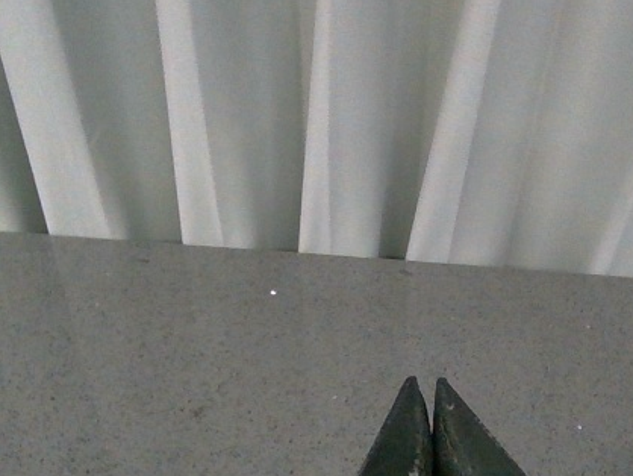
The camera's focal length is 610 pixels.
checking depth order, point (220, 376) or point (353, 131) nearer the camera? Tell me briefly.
Between point (220, 376) and point (353, 131), the one more in the foreground is point (220, 376).
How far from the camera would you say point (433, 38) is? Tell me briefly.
From the lens, point (433, 38) is about 555 millimeters away.
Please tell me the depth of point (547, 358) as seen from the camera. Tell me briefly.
Along the camera's viewing axis, point (547, 358) is 515 millimeters out.
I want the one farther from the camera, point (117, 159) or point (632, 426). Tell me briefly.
Depth comparison of point (117, 159) and point (632, 426): the farther is point (117, 159).
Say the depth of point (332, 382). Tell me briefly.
The camera is separated from point (332, 382) by 493 millimeters.
